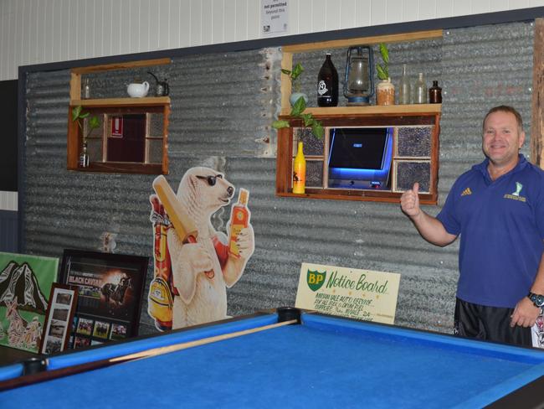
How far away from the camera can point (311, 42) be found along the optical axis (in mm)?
5207

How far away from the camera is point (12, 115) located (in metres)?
7.39

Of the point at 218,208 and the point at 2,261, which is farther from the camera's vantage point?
the point at 2,261

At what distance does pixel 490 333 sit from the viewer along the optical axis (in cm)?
389

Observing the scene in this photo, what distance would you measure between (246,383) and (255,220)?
337cm

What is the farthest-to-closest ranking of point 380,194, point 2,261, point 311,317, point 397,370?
point 2,261 > point 380,194 > point 311,317 > point 397,370

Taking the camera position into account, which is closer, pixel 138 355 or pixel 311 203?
pixel 138 355

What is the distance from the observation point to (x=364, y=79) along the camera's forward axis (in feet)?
16.5

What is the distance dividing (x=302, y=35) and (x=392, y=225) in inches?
58.6

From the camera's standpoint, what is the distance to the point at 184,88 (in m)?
5.96

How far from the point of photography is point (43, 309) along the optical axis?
6359 millimetres

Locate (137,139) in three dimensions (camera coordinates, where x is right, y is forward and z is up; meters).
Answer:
(-1.17, 6.50, 0.56)

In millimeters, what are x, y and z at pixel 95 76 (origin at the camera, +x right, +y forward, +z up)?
(-1617, 6871, 1171)

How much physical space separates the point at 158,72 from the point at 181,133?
0.74 m

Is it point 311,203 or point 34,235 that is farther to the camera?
point 34,235

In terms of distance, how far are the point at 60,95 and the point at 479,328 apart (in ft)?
15.1

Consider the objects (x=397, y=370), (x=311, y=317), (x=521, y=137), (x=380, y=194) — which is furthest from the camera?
(x=380, y=194)

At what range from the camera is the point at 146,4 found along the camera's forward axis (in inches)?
246

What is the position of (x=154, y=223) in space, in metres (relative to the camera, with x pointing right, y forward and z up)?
(-0.97, 6.15, -0.15)

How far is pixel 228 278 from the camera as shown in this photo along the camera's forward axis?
565 centimetres

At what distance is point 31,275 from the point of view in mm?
6598

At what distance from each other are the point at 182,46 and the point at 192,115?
0.58 m

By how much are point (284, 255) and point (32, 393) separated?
341 cm
